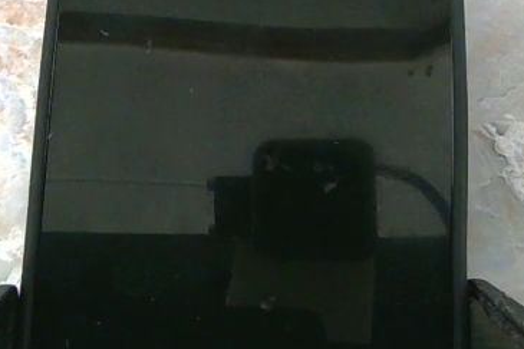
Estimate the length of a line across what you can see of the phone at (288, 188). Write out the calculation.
Actual span ≈ 7.2 cm
Edges: (30, 188), (465, 188)
Span in pixels = 465 - 30 = 435 px
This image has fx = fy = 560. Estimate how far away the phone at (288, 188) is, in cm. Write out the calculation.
Depth = focal length × actual span / span in pixels = 560 × 7.2 / 435 = 9.3 cm
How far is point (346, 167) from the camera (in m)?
0.09
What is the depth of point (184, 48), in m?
0.10
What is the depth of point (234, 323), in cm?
9.0
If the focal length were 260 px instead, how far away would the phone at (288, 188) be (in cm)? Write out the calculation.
Depth = focal length × actual span / span in pixels = 260 × 7.2 / 435 = 4.3 cm
